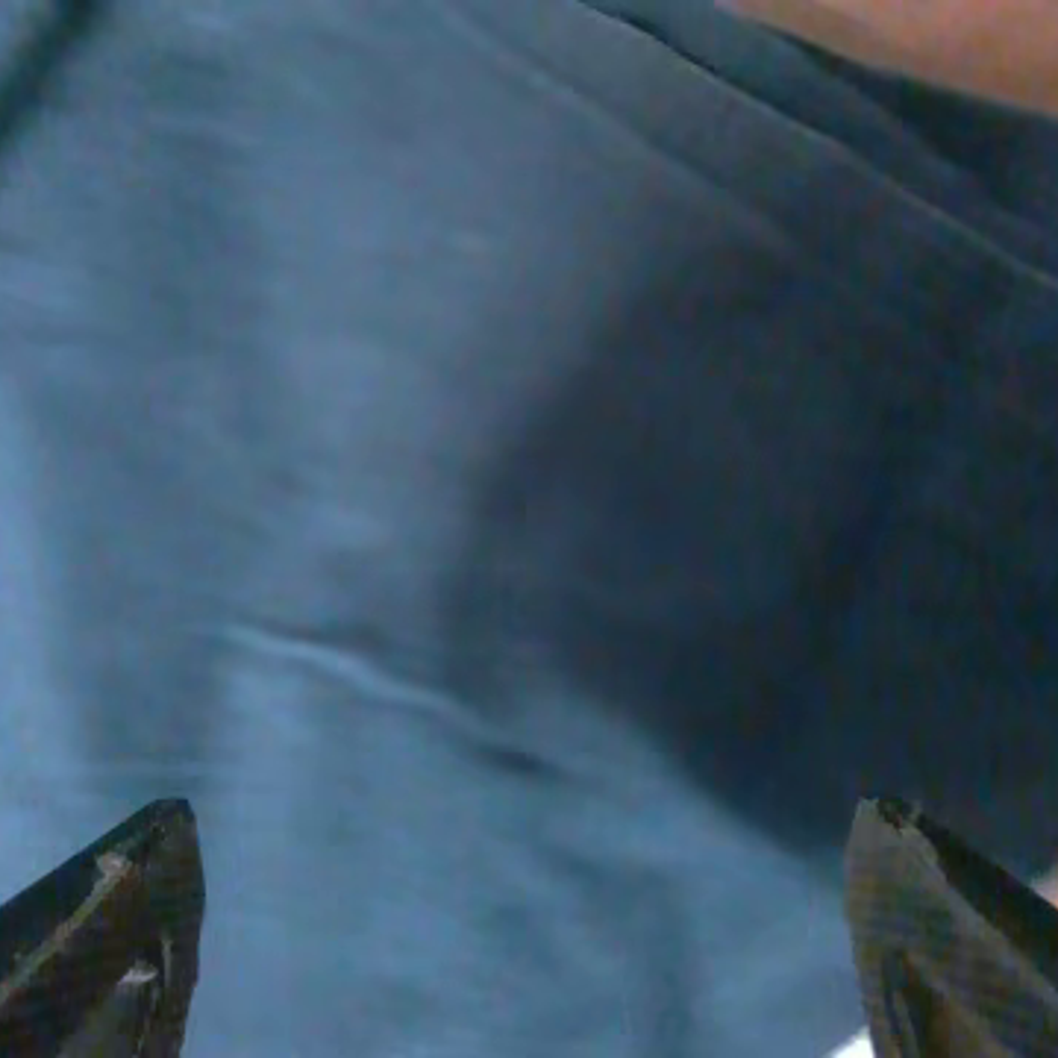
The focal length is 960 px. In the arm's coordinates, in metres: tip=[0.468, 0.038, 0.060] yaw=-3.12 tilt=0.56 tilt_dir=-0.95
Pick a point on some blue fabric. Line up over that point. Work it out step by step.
Blue fabric: at (430, 427)
Spot straight below the gripper: (657, 744)
Error right in the picture ≈ -0.042 m
Error up in the picture ≈ 0.055 m
Picture right, in the arm's axes = (cos(yaw), sin(yaw)) = (cos(-3.12), sin(-3.12)) = (-1.000, -0.022)
Picture up, in the arm's axes = (-sin(yaw), cos(yaw)) = (0.022, -1.000)
Move = error right × picture right + error up × picture up = -0.042 × (-1.000, -0.022) + 0.055 × (0.022, -1.000) = (0.043, -0.054) m
Target = tip + move = (0.468, 0.038) + (0.043, -0.054) = (0.511, -0.016) m
Length of the move = √(0.043² + (-0.054)²) = 0.069 m
Lined up already (within 0.02 m)? 0.069 ≥ 0.02, so no
